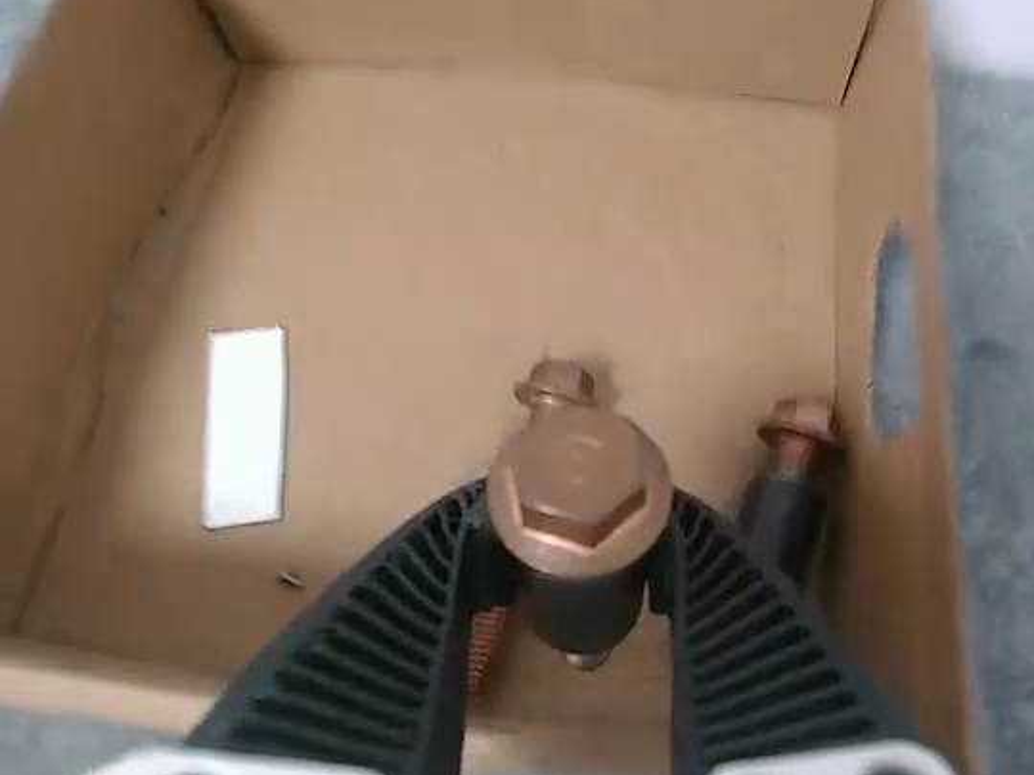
**Question:** From end to end, how long is the white label? No need to be exact.
**Answer:** 5 cm.

**Question:** the white label how wide
No need to be exact.
**Answer:** 2 cm.

**Question:** Please give distance of the white label @ (242, 425) from the cardboard box @ (481, 14). No need to be exact.
**Answer:** 13 cm.

